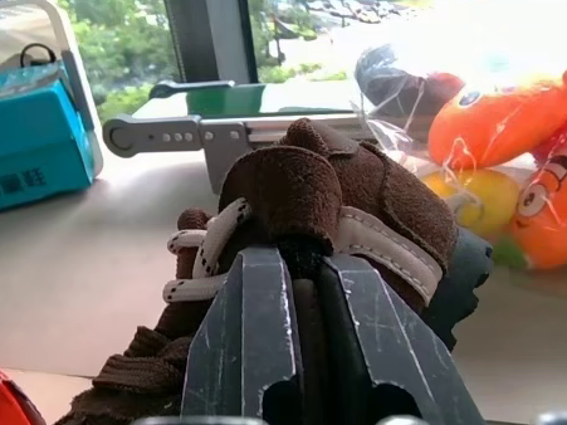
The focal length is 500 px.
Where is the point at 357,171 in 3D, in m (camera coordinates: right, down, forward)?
(0.019, -0.011, 0.133)

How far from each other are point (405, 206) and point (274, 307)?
0.223 ft

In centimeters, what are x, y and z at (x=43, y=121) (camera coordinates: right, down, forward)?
(-22.4, -8.5, 45.7)

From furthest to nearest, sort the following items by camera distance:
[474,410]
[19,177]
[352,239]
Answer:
[19,177] → [352,239] → [474,410]

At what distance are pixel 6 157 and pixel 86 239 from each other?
0.129 metres

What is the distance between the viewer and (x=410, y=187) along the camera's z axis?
0.137m

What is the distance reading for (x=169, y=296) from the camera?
0.432ft

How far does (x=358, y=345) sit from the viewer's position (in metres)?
0.068

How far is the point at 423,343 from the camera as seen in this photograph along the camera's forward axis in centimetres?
7.0

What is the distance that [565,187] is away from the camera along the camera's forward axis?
0.877 ft

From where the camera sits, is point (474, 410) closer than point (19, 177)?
Yes

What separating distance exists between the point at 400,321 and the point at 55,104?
0.461 meters

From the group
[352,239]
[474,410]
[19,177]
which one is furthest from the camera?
[19,177]

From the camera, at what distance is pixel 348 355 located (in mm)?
69

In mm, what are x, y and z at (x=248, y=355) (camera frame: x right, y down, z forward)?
(-5, 19, 66)

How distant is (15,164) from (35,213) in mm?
50

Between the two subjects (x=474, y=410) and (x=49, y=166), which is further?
(x=49, y=166)

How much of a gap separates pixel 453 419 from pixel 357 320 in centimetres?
1.8

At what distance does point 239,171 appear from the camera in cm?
12.9

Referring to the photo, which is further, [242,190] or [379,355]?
[242,190]

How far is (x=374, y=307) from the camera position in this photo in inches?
2.99

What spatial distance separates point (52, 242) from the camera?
16.41 inches

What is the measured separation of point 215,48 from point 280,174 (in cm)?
75.0
